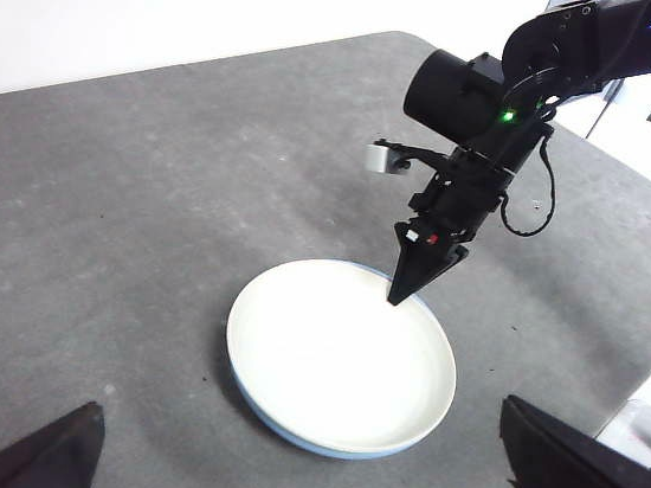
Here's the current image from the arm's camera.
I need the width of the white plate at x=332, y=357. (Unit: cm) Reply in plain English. The real width of the white plate at x=332, y=357 is roughly 20.8 cm.
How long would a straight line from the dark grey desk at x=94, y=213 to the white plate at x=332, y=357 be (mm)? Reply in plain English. The straight-line distance between the dark grey desk at x=94, y=213 and the white plate at x=332, y=357 is 315 mm.
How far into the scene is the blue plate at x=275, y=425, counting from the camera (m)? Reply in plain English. The range from the camera to the blue plate at x=275, y=425 is 0.430 m.
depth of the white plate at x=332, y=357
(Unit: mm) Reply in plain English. Relative to the camera, the white plate at x=332, y=357 sits at a depth of 495 mm.
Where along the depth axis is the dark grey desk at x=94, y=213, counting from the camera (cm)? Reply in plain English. Seen from the camera, the dark grey desk at x=94, y=213 lies at a depth of 59.9 cm.
